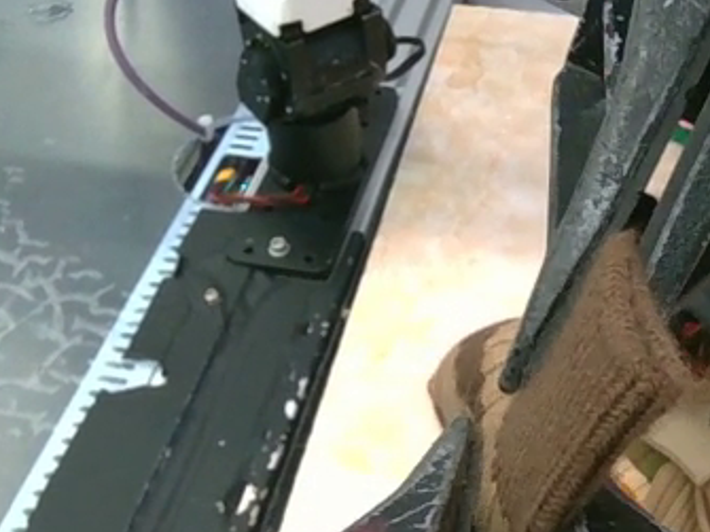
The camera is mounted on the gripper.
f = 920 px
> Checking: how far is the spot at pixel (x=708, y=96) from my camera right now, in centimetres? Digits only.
11.6
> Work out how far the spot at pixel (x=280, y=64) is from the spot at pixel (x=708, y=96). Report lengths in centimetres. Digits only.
46.0
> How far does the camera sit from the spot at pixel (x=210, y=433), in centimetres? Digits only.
53.9
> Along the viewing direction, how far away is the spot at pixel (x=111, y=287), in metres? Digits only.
0.621
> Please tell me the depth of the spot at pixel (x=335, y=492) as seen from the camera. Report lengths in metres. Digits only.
0.507
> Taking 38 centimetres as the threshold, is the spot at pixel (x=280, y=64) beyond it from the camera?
yes
